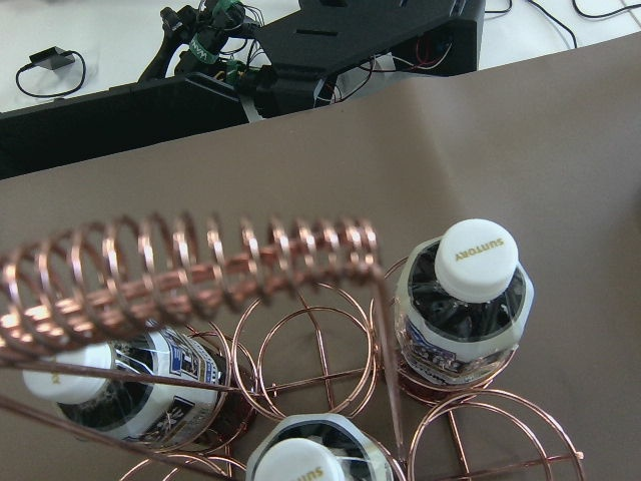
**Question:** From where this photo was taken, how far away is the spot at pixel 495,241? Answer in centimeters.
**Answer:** 18.3 cm

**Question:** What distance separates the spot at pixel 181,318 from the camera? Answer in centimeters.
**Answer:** 7.9 cm

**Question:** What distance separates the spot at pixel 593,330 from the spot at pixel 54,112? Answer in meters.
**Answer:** 0.573 m

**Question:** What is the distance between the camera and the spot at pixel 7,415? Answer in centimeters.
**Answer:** 40.8 cm

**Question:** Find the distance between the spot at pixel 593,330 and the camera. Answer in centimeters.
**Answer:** 36.9 cm

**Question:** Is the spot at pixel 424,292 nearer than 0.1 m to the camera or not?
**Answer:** No

